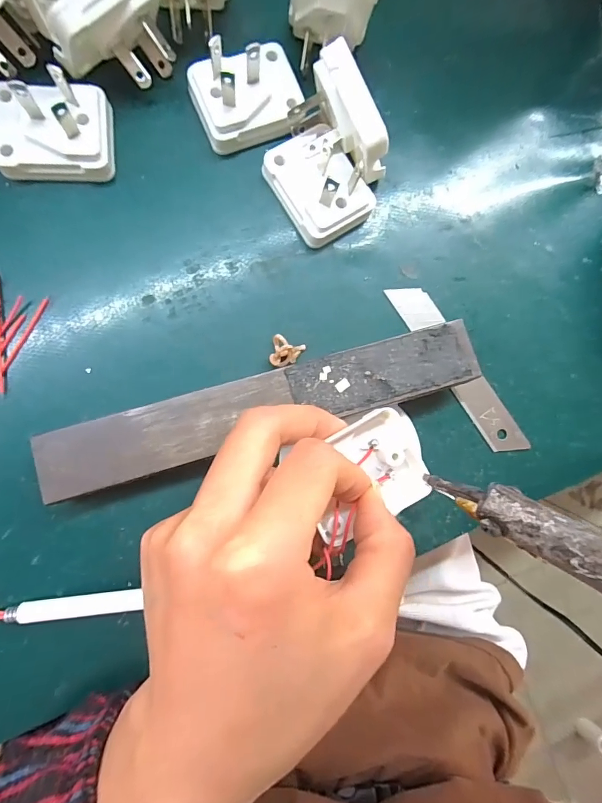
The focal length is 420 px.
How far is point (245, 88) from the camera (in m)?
0.176
